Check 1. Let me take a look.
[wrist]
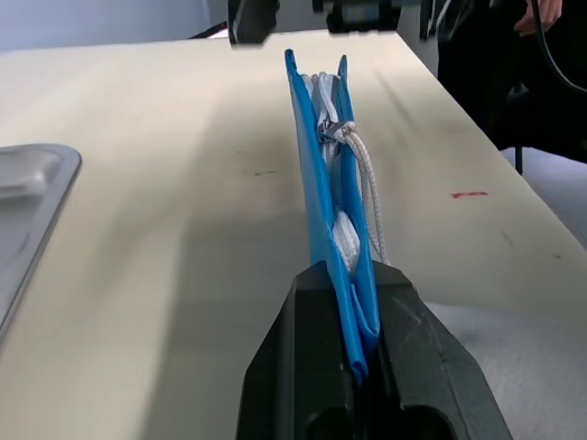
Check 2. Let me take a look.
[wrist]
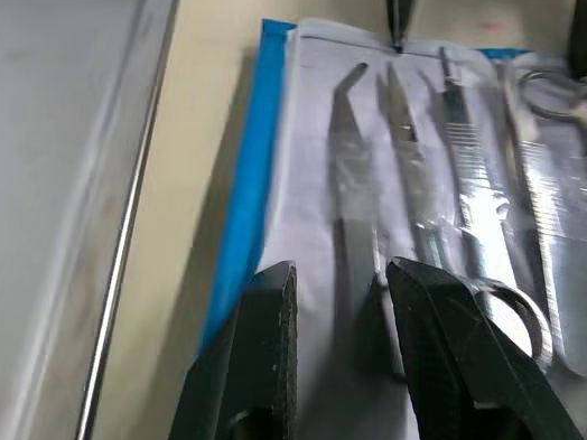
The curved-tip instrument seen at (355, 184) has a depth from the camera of 5 inches.
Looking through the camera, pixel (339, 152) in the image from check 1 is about 4 inches away.
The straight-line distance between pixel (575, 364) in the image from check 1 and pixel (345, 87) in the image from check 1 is 5 inches.
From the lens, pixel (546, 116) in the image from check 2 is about 6 inches away.
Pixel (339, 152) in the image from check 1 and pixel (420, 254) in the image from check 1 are 5 inches apart.
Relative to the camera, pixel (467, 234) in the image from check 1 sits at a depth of 9 inches.
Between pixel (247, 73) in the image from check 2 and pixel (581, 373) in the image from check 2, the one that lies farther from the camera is pixel (247, 73) in the image from check 2.
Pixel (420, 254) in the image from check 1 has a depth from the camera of 8 inches.
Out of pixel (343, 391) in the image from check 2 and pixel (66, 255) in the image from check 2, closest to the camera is pixel (343, 391) in the image from check 2.
